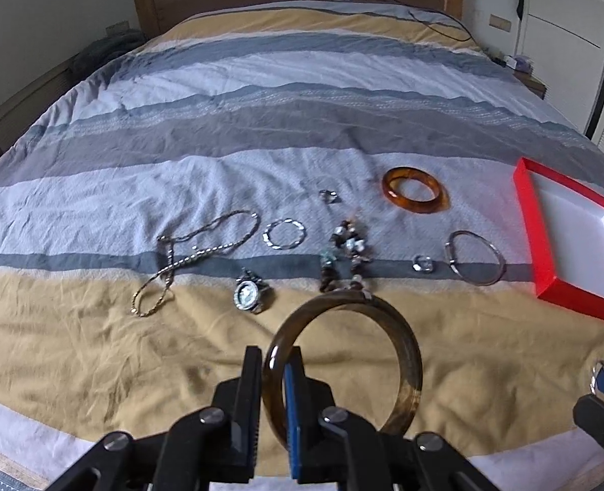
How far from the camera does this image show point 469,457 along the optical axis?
16.3 cm

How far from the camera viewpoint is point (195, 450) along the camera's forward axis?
57 millimetres

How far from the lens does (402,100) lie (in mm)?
530

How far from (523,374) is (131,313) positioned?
35.8 centimetres

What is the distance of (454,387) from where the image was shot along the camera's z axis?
0.647ft

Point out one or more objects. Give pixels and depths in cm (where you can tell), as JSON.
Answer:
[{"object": "tray", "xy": [581, 297]}, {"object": "watch", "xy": [248, 293], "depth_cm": 25.5}, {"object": "dark brown bangle", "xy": [399, 353]}]

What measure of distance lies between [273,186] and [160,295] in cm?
17.4

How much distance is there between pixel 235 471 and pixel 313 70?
2.463ft

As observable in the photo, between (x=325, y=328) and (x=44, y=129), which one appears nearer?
(x=325, y=328)

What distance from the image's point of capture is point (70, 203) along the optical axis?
35.7cm

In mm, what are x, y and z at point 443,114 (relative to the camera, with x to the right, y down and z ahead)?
(264, -244, 496)

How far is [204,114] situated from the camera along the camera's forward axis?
19.95 inches

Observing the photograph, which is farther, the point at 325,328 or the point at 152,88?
the point at 152,88

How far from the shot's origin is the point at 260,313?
0.248 m

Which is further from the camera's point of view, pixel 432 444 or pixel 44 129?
pixel 44 129

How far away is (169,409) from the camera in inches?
7.45

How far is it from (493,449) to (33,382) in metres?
0.407

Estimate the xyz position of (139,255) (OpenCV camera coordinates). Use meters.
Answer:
(-0.167, 0.008, 0.289)
